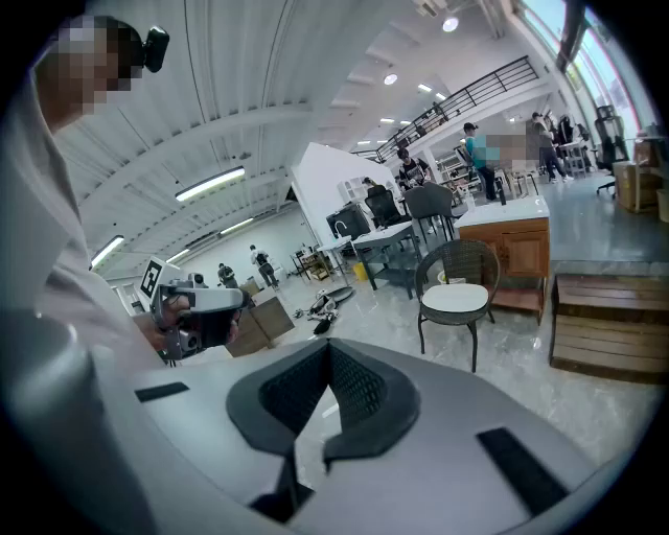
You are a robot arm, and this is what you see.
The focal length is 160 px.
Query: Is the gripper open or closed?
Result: Partly open, with the tips close together.
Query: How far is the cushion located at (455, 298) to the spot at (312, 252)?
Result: Approximately 11.9 feet.
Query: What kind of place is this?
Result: It is a large, open workshop or office with a high white ceiling and a shiny pale floor.
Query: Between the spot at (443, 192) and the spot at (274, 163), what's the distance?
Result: Straight line: 10.9 feet.
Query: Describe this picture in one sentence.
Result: A fisheye view over a grey gripper with dark jaws shows a large, bright indoor space with chairs, desks, a wooden cabinet, wooden steps and several people, one of them close by on the left holding a similar-looking device.
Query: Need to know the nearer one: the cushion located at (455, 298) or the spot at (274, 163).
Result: Should be the cushion located at (455, 298).
